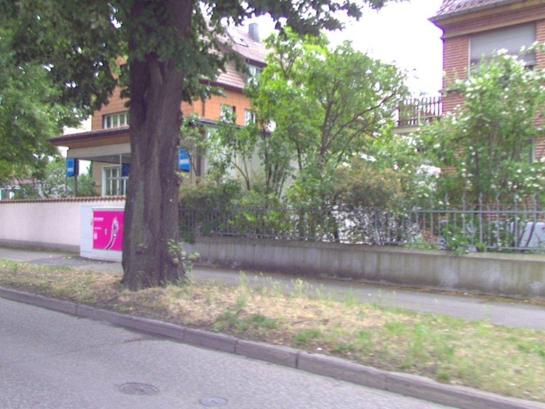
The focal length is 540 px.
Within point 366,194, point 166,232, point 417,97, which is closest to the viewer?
point 166,232

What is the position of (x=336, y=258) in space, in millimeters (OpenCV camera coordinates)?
(1327, 1084, 11331)

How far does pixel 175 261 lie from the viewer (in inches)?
336

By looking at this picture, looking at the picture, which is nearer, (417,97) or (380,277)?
(380,277)

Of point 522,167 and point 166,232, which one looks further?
point 522,167

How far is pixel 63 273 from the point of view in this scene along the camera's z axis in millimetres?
11956

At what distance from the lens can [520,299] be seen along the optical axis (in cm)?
889

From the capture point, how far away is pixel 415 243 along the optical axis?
10.4m

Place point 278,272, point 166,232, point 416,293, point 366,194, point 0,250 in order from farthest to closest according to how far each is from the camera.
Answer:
point 0,250 > point 278,272 > point 366,194 > point 416,293 > point 166,232

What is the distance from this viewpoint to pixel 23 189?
129 ft

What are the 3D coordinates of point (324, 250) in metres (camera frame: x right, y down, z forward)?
(1.09, 0.94, 11.53)

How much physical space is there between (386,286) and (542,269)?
2691 mm

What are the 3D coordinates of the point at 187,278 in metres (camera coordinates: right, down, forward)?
(-1.35, 1.13, 8.55)

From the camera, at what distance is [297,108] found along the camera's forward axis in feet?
45.4

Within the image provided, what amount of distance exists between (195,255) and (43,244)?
38.9 feet

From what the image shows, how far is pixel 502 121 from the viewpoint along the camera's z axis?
9920 millimetres

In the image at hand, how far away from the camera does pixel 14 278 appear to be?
1076 centimetres

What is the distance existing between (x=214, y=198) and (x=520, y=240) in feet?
24.2

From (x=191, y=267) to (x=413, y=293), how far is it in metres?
3.88

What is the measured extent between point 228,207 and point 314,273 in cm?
296

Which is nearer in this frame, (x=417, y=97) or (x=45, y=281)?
(x=45, y=281)

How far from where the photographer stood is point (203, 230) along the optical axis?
44.1 ft

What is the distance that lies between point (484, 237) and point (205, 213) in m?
6.92
